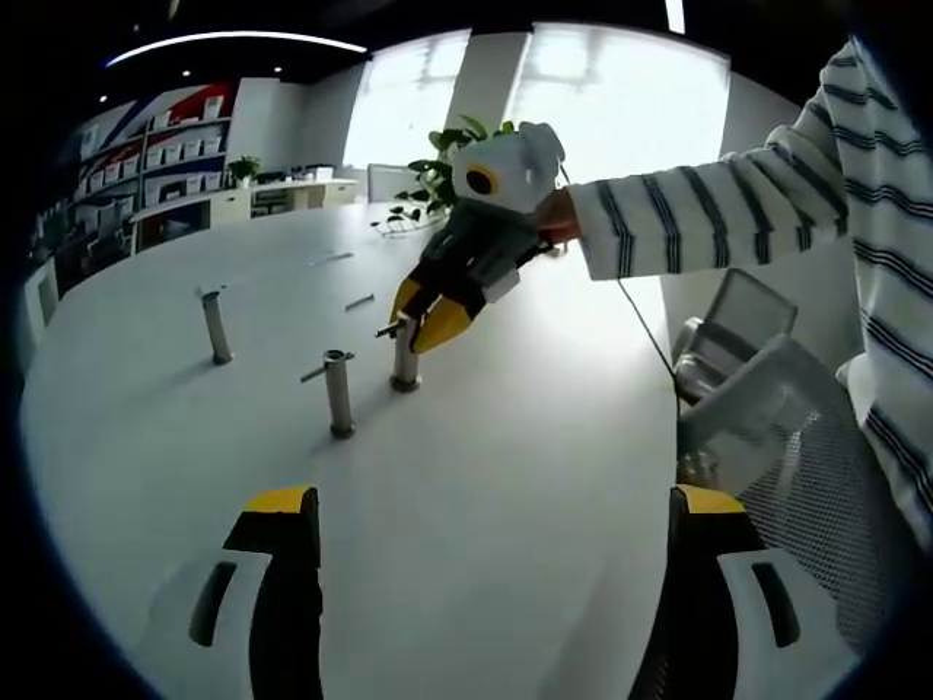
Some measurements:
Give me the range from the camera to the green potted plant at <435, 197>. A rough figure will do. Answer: About 73 cm.
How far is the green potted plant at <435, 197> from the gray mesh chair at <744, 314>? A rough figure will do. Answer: Approximately 137 cm.
